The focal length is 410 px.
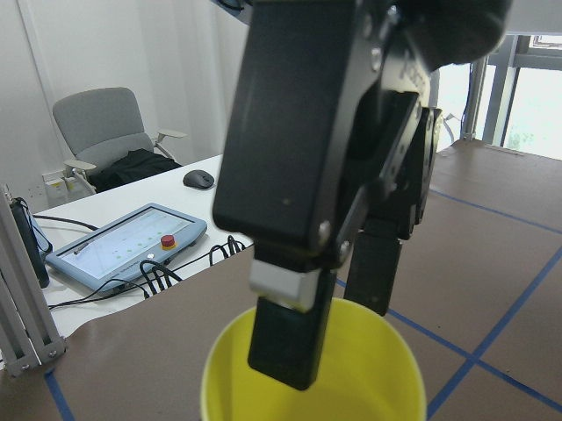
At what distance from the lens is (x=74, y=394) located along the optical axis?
0.48 meters

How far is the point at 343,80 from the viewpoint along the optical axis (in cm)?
8.7

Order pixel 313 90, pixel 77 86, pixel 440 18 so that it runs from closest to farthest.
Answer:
pixel 313 90, pixel 440 18, pixel 77 86

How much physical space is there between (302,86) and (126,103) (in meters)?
2.23

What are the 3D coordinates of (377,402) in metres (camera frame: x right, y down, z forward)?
(0.040, 0.078, 0.168)

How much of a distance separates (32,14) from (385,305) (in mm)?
2388

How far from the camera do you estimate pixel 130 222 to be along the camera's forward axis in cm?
100.0

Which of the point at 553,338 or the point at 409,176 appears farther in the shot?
the point at 553,338

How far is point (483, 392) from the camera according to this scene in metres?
0.47

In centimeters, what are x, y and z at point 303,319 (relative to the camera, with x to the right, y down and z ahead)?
(0.6, 3.1, 11.7)

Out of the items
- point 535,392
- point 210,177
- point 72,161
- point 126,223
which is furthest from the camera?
point 72,161

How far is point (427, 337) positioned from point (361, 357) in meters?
0.42

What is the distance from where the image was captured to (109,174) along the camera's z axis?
1942 millimetres

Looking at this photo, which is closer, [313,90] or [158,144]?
[313,90]

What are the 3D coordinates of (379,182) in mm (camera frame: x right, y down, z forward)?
(29, -9, 118)

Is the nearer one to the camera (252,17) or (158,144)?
(252,17)

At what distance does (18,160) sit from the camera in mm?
2122

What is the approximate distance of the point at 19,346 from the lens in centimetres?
49.0

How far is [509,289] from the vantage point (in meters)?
0.62

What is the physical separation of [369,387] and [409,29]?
13.7cm

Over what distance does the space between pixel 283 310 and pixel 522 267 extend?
680 mm

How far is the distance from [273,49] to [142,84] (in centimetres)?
260.9

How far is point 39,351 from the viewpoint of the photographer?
1.665 ft
